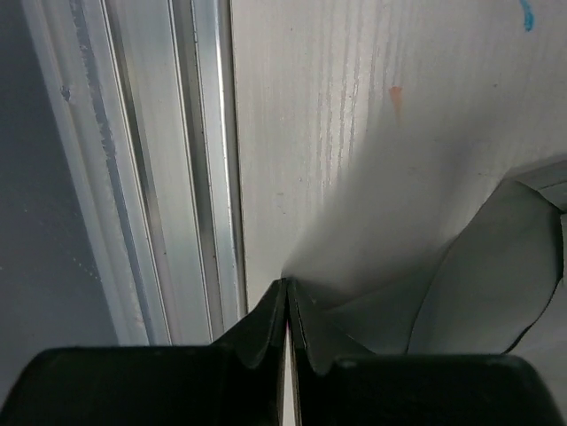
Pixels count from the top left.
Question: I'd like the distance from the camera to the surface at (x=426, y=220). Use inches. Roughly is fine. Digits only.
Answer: 5

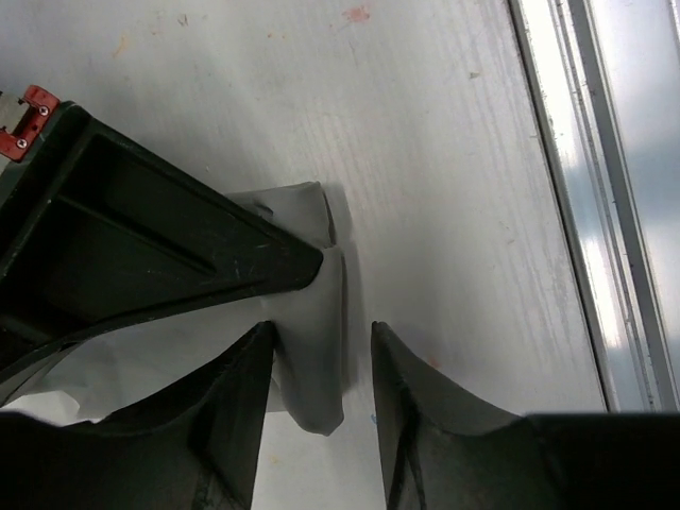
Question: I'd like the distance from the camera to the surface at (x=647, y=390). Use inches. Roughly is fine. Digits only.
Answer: 6

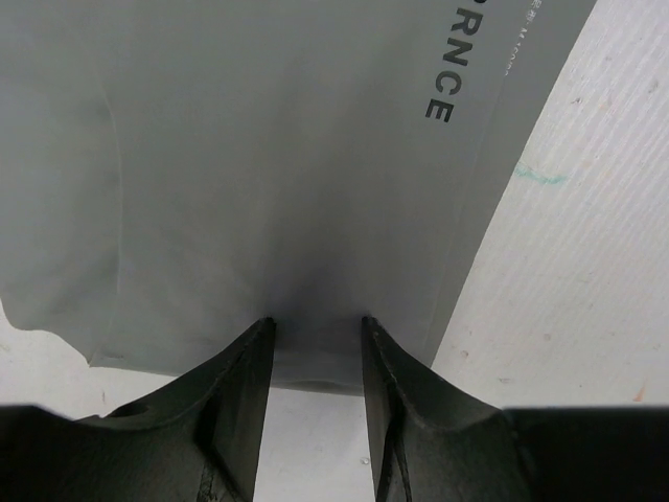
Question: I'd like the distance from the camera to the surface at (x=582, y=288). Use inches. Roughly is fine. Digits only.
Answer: 6

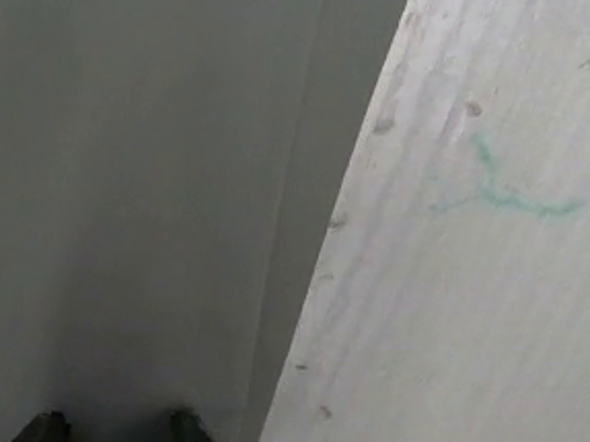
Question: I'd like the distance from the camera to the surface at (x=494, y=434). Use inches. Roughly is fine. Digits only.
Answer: 6

